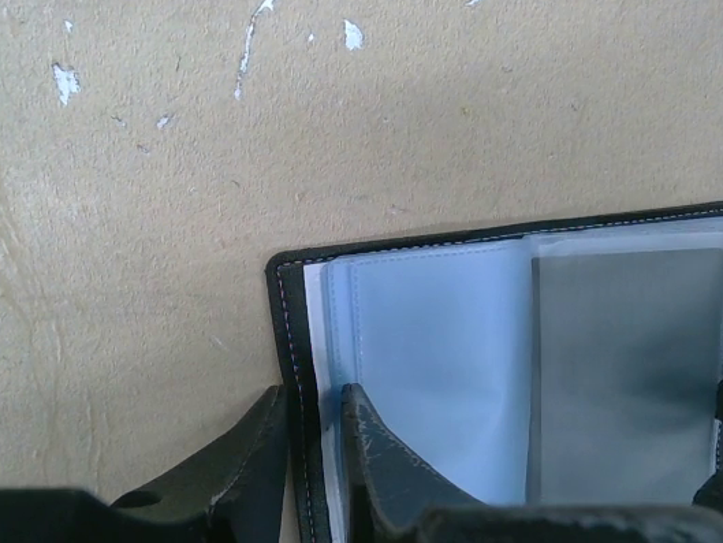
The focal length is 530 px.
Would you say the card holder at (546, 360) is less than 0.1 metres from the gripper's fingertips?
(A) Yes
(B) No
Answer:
(A) Yes
